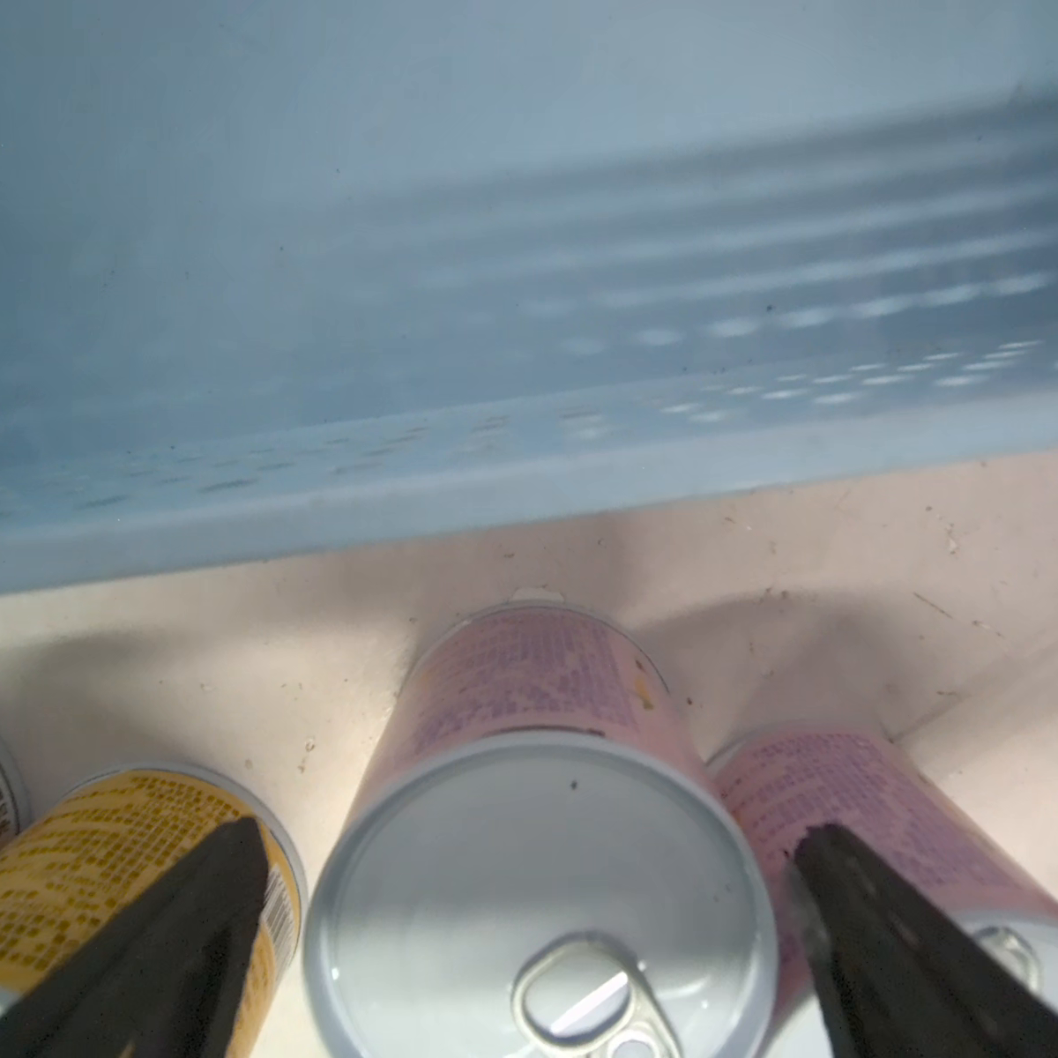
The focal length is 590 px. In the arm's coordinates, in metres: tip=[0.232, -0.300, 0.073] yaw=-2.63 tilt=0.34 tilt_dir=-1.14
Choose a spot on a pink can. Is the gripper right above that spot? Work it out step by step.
Pink can: at (540, 881)
Going straight down, the gripper lands at: (538, 857)
Offset right in the picture ≈ 0.000 m
Offset up in the picture ≈ -0.001 m
Picture right, in the arm's axes = (cos(yaw), sin(yaw)) = (cos(-2.63), sin(-2.63)) = (-0.872, -0.490)
Picture up, in the arm's axes = (-sin(yaw), cos(yaw)) = (0.490, -0.872)
Move = offset right · picture right + offset up · picture up = 0.000 · (-0.872, -0.490) + (-0.001) · (0.490, -0.872) = (0.000, 0.001) m
New position = tip + move = (0.232, -0.300) + (0.000, 0.001) = (0.232, -0.299) m
Distance to move = √(0.000² + 0.001²) = 0.001 m
Lined up (within 0.02 m)? 0.001 < 0.02, so yes
